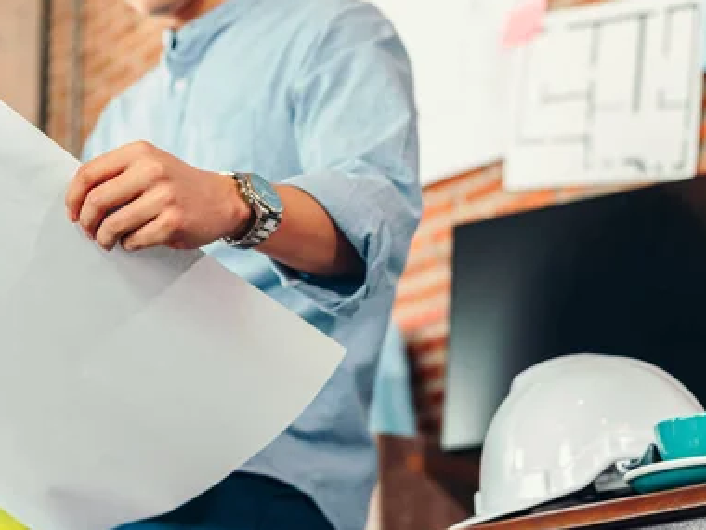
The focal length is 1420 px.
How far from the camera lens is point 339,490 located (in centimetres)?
122

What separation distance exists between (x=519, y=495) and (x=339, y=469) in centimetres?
17

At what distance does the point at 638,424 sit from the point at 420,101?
1.92 meters

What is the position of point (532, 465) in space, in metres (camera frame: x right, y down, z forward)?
(0.16, 0.18, 1.26)

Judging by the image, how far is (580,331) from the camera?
2.33m

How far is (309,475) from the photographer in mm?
1189

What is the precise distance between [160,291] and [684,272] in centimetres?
144

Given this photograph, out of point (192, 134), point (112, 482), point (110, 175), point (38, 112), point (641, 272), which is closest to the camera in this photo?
point (110, 175)

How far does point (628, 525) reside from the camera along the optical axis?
40.1 inches

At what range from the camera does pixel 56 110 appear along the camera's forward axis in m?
4.21

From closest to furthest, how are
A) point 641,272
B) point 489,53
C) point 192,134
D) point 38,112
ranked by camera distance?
point 192,134, point 641,272, point 489,53, point 38,112

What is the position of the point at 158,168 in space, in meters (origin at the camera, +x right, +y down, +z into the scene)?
(-0.12, -0.06, 0.86)

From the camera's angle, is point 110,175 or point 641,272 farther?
point 641,272

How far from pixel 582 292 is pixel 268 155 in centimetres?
119

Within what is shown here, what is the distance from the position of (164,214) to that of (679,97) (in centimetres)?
189

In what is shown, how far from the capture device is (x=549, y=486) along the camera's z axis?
1.23 metres

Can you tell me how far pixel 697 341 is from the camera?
2.17 meters

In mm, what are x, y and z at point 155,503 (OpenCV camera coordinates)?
(-155, 186, 1110)

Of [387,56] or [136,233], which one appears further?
[387,56]

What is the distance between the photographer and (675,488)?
3.47ft

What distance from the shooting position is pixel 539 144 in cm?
281

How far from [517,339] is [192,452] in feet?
4.69

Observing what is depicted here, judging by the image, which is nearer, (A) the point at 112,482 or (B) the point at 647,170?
(A) the point at 112,482
